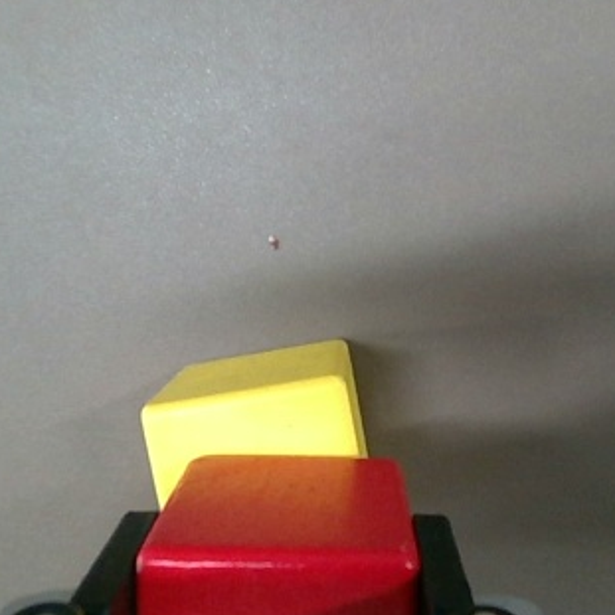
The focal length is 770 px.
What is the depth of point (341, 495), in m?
0.154
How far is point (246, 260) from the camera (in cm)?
22.3
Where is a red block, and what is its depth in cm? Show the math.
Position in the image: (271, 576)
Opposite edges: (135, 593), (430, 593)
Size in the image = 430 - 135 = 295 px
Actual size: about 5.0 cm
Distance = focal length * actual size / size in the image = 770 * 5.0 / 295 = 13.1 cm
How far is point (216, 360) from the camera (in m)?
0.225
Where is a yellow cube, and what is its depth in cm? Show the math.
Position in the image: (252, 412)
Opposite edges: (144, 444), (357, 390)
Size in the image = sqrt((357 - 144)^2 + (444 - 390)^2) = 220 px
Actual size: about 5.1 cm
Distance = focal length * actual size / size in the image = 770 * 5.1 / 220 = 17.8 cm
